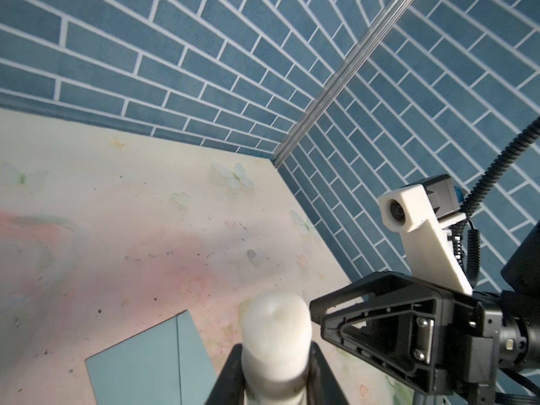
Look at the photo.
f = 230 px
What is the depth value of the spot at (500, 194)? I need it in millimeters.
Around 481 millimeters.
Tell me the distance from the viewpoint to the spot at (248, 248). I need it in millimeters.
Approximately 451 millimeters.
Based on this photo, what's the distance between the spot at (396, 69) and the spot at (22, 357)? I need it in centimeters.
Approximately 81.4 centimeters.
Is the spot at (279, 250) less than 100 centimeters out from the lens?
yes
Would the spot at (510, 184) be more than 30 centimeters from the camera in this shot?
yes
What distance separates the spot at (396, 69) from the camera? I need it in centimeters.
Depth: 60.6 centimeters.
